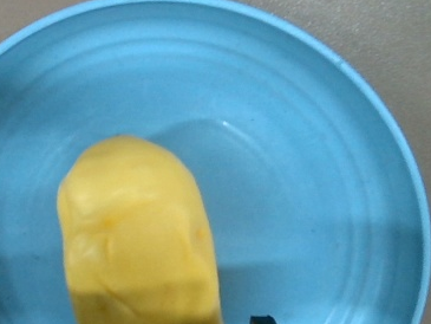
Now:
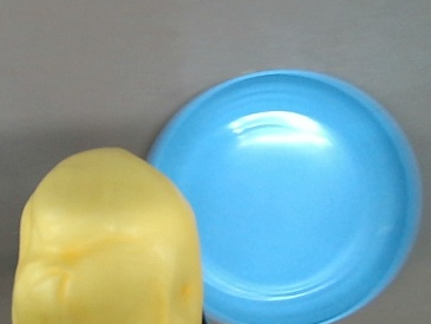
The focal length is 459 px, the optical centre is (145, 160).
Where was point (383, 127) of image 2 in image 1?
[353, 96]
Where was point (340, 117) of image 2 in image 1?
[269, 82]
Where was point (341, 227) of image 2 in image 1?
[288, 287]
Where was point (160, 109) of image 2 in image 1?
out of view
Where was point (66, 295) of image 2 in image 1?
moved
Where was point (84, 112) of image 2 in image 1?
out of view
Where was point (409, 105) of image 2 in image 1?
[406, 47]
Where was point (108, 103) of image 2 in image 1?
out of view
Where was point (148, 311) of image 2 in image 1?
moved
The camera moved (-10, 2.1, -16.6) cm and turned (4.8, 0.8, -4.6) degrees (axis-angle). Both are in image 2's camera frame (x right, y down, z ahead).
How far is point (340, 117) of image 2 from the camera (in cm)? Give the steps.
Match in image 1: (269, 82)
Lens distortion: small
Corrected for the turn = (269, 82) rotated by (-4.8, -0.8, 4.6) degrees = (265, 131)
Disparity in x = 265 - 340 = -75 px
Pixels from centre = 265 - 145 = 120 px
Depth = (focal length × move right - pixels from centre × move ahead) / disparity = (459 × (-10) - 120 × (-16.6)) / (-75) = (-4590 - (-1992)) / (-75) = -2598 / (-75) = 34.6 cm
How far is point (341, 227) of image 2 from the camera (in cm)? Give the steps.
Match in image 1: (288, 287)
Lens distortion: small
Corrected for the turn = (288, 287) rotated by (-4.8, -0.8, 4.6) degrees = (272, 340)
Disparity in y = 340 - 227 = 113 px
Pixels from centre = 340 - 160 = 180 px
Depth = (focal length × move down - pixels from centre × move ahead) / disparity = (459 × 2.1 - 180 × (-16.6)) / 113 = (963.9 - (-2988)) / 113 = 3951.9 / 113 = 35.0 cm
